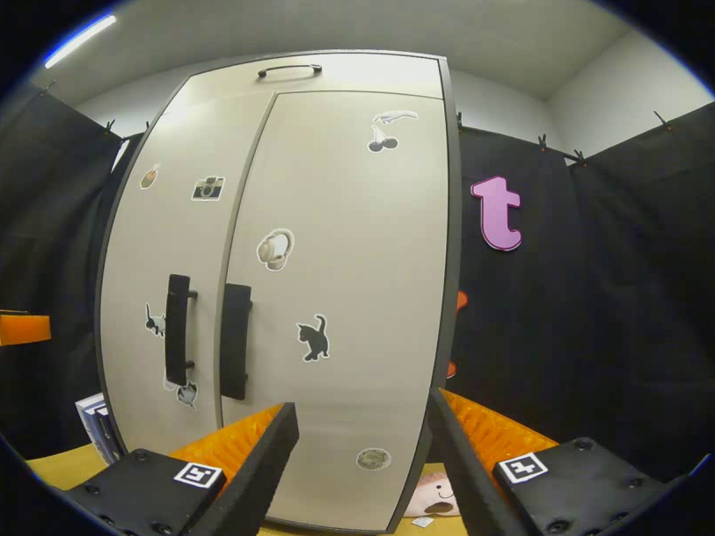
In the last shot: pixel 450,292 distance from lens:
31.5cm.
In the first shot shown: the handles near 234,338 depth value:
26.3cm.
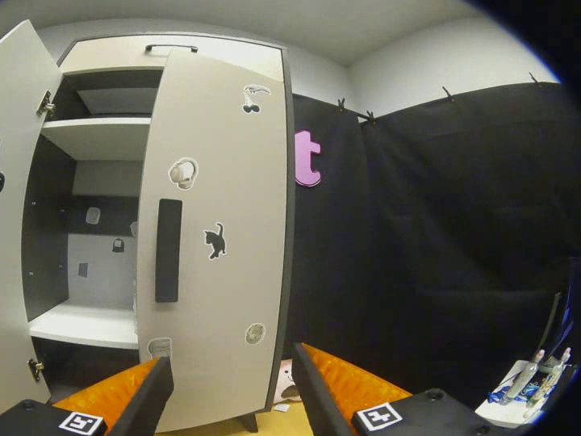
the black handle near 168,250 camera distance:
31.1cm.
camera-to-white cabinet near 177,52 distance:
38.7cm.
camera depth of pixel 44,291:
33.4cm.
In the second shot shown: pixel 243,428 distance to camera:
43.7cm.
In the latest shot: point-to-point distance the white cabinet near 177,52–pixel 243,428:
100.3cm.
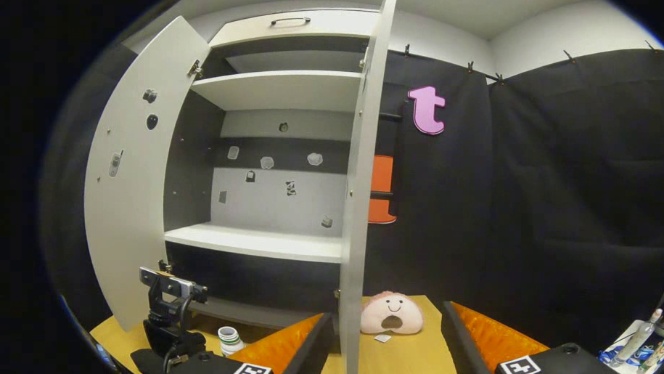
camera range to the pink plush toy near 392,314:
61.7cm.
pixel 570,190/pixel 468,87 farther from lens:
Pixel 468,87.
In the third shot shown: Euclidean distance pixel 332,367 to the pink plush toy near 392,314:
29.4cm.
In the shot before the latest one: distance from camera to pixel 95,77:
36.2cm.
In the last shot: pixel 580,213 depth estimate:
52.0cm.
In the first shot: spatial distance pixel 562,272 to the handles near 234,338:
102.3cm.
